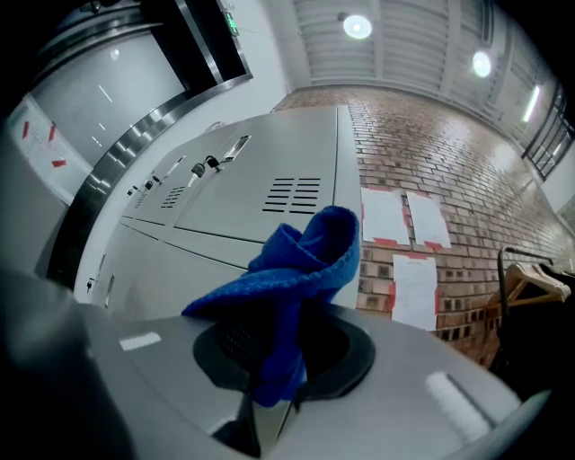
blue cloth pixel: (301, 265)
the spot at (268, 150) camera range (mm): 242
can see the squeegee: Nope.
